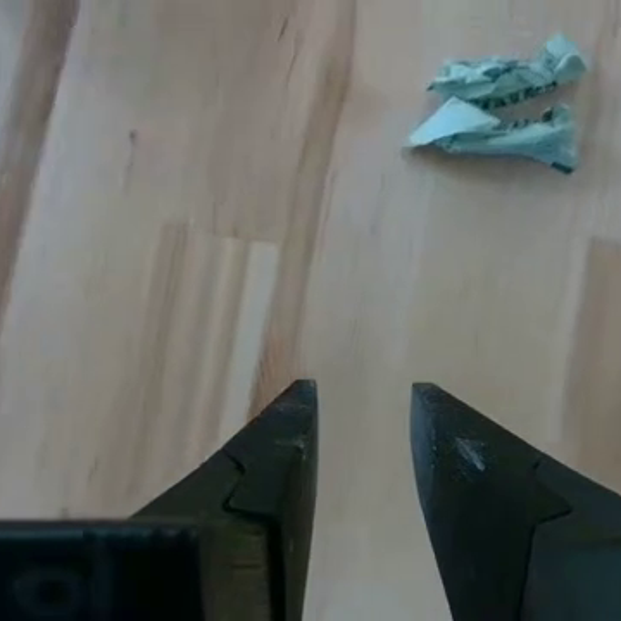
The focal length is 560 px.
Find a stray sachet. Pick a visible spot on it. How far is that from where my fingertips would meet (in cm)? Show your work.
Where the fingertips would meet: at (371, 413), depth ≈ 11.0 cm
Stray sachet: at (463, 130), depth ≈ 17.4 cm
Ahead = object depth − fingertip depth = 17.4 − 11.0 = 6.4 cm
Right of the fingertips ≈ 3.4 cm
Down from the fingertips ≈ -7.7 cm
Total distance = √(ahead² + right² + down²) = √(6.4² + 3.4² + (-7.7)²) = 10.6 cm
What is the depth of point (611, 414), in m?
0.166
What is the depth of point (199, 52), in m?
0.188
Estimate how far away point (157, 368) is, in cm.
17.9
